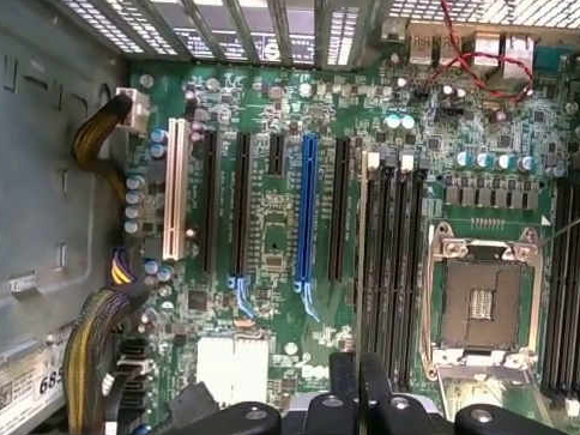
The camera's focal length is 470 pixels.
distance from the silver CPU socket seen at 481,300 to the surface at 301,67? -> Straight line: 187 millimeters.
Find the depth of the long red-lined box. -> I can't tell, because I don't see any long red-lined box.
Locate the motherboard with one point. -> 269,252
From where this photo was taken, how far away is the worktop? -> I can't find the worktop in this picture.
